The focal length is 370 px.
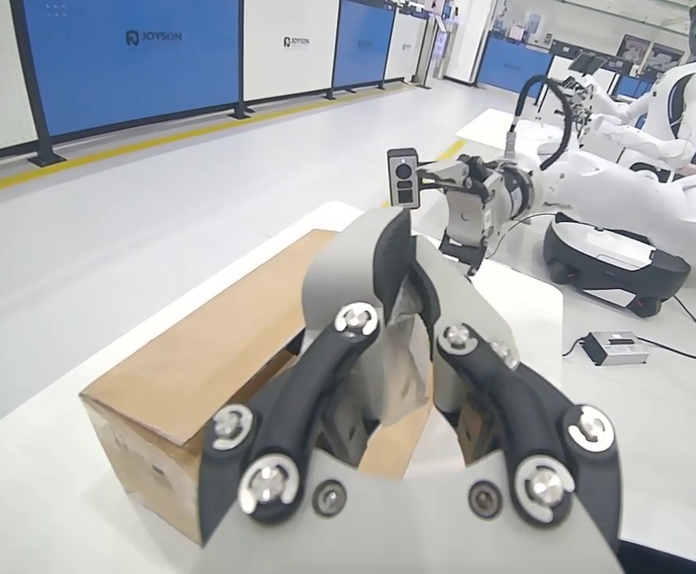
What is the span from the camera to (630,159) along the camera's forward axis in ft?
5.122

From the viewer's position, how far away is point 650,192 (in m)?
0.388

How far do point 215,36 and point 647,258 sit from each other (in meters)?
3.033

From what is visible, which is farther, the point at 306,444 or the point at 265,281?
the point at 265,281

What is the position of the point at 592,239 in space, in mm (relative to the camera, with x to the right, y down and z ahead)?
(1224, -227, 1671)

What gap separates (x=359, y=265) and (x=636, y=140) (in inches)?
78.09

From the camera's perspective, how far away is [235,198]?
2.064 metres

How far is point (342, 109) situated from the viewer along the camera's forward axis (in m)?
3.653

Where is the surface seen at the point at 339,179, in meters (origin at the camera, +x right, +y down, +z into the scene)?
(-0.060, -0.722, 2.446)

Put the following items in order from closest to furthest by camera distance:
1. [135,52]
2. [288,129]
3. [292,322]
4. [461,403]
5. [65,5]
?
[461,403]
[292,322]
[65,5]
[135,52]
[288,129]

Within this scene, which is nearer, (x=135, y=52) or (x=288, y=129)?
(x=135, y=52)

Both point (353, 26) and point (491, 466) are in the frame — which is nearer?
point (491, 466)

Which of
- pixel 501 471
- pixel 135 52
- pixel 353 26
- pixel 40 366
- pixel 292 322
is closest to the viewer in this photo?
pixel 501 471

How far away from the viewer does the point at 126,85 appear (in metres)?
2.223

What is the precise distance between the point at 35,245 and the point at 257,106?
2308 millimetres

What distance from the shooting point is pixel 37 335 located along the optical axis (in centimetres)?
127.3

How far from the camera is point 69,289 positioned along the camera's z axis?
1435 millimetres

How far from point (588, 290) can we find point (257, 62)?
2.953 metres

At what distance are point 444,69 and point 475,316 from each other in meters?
6.602

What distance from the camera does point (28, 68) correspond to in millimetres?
1803

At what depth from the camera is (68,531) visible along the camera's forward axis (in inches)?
15.11

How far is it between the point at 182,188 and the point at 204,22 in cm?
127.9

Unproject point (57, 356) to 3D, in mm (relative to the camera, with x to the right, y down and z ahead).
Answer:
(-854, 202, 1224)
